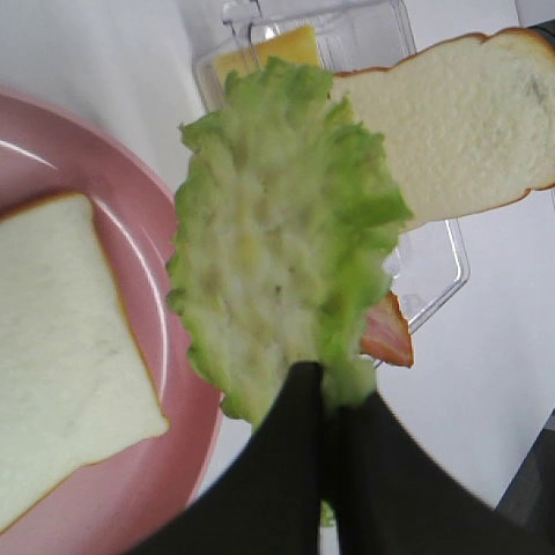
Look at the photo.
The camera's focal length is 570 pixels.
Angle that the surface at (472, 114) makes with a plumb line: 29 deg
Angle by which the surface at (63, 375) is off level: 3 deg
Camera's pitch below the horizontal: 48 deg
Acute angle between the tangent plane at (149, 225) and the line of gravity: 40 deg
